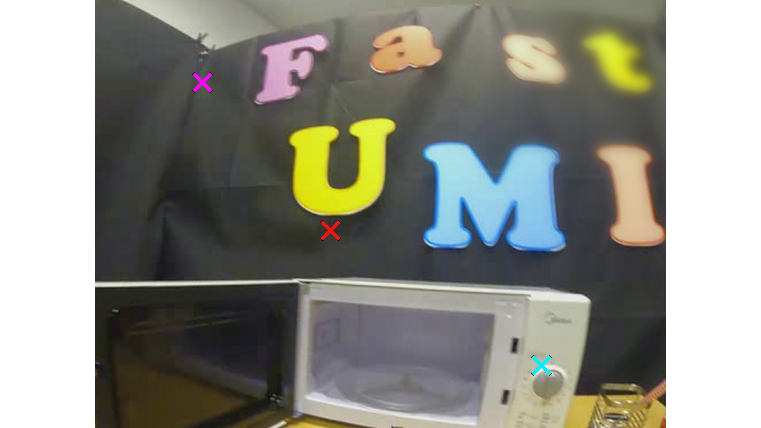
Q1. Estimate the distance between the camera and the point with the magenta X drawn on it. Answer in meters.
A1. 1.297m

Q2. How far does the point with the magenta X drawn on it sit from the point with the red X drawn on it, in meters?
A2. 0.929m

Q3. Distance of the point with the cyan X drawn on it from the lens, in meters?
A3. 0.359m

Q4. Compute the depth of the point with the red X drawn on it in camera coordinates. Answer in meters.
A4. 0.977m

